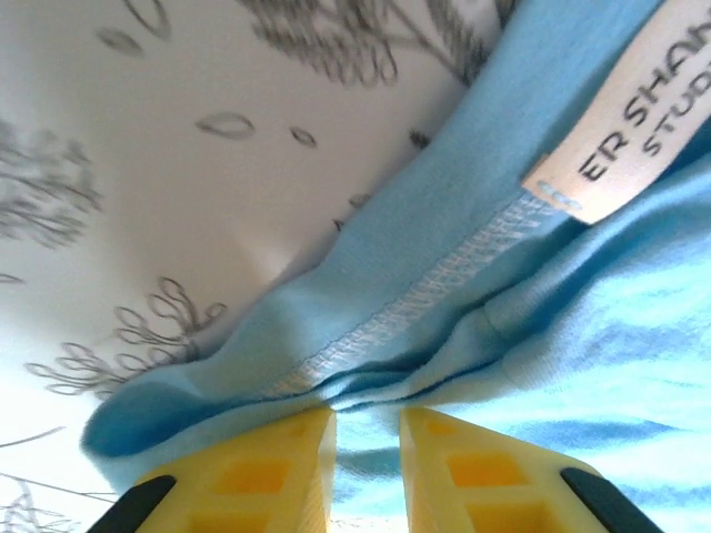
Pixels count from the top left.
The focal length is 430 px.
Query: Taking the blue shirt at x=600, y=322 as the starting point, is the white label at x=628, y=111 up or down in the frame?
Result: up
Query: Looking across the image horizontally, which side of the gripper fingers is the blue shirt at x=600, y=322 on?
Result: right
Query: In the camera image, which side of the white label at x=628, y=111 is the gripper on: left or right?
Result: left
